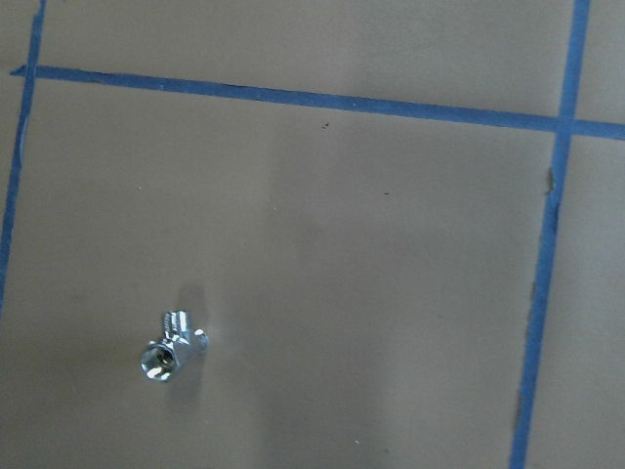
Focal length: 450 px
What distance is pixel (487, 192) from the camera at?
Close to 0.308 meters.
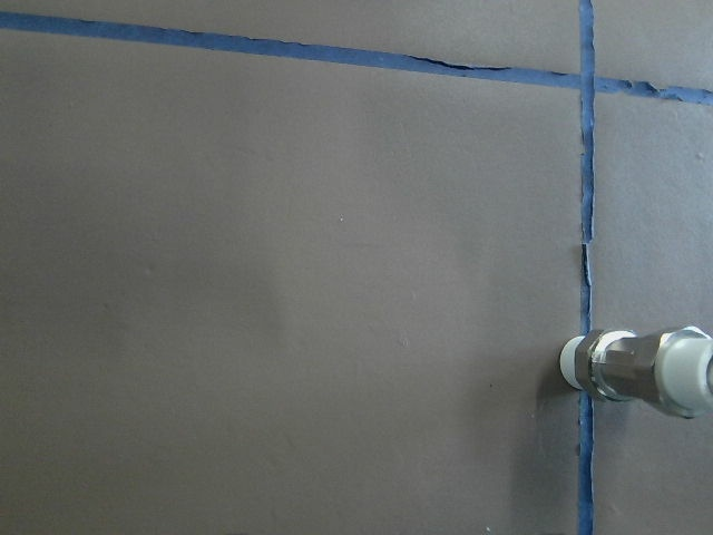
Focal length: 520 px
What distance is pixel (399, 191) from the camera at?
Close to 0.312 meters.
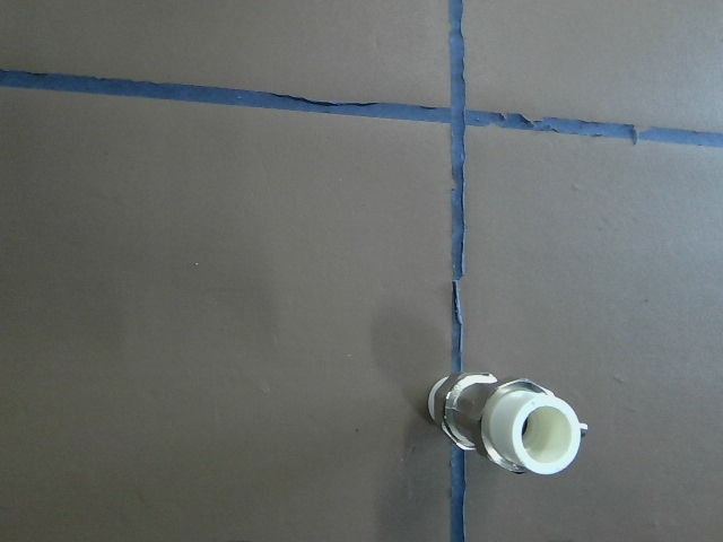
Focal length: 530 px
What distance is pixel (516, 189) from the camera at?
Close to 0.338 meters.
